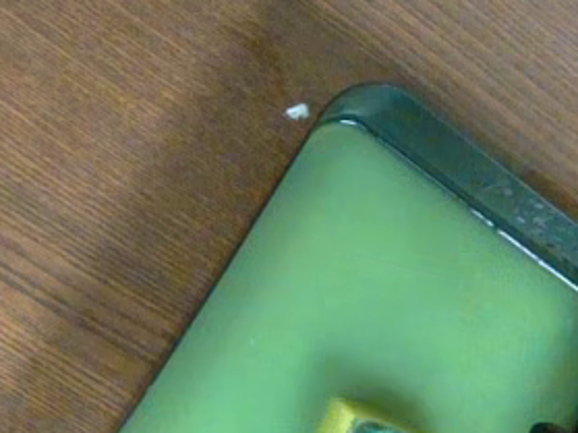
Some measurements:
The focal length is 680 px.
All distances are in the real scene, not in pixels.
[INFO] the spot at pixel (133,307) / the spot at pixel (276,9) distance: 0.139 meters
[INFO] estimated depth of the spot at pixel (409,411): 0.293 meters
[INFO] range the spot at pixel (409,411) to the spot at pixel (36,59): 0.212 meters
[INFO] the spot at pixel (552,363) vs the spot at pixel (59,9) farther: the spot at pixel (552,363)
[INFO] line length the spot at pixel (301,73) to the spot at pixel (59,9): 0.104 meters
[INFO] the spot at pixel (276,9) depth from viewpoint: 0.290 meters
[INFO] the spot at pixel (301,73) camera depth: 0.291 meters
